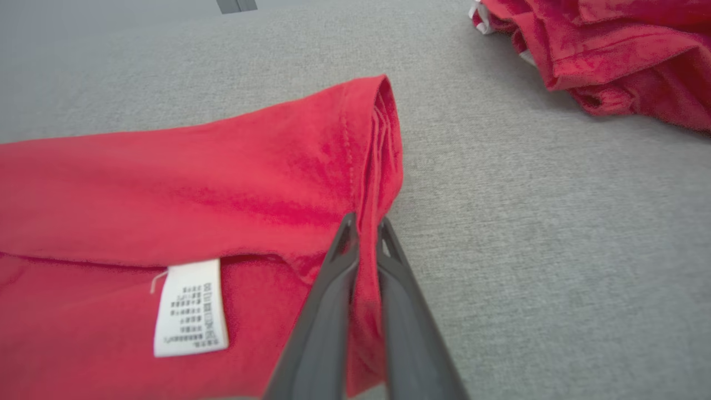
How far does the camera sit from pixel (194, 190) (centimeters)? Number only.
Answer: 13.5
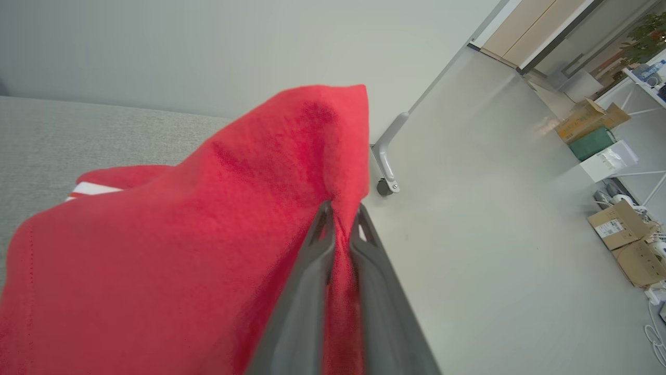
How far does the camera sit from the caster located at (383, 187) (centimeters)? Number only.
Answer: 92.5
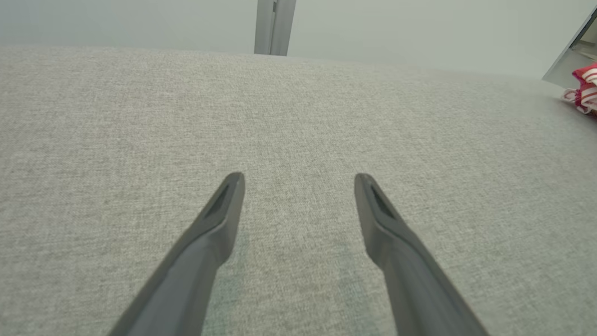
How far does the camera sit from pixel (195, 148) (centimeters)? Number only.
Answer: 16.0
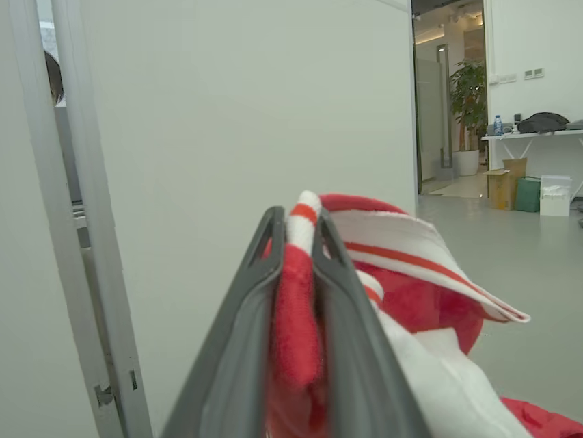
How far does the camera sit from pixel (520, 259) (centimeters)? Number only.
Answer: 209.2
